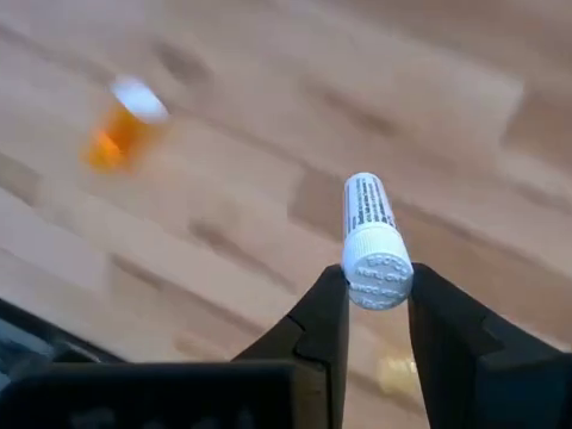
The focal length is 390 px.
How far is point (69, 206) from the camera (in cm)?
29.2
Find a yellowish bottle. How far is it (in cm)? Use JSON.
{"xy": [137, 119], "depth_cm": 25.8}
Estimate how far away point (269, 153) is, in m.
0.25
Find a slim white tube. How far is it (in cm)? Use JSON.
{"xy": [378, 269], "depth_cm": 9.8}
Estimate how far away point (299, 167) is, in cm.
24.7
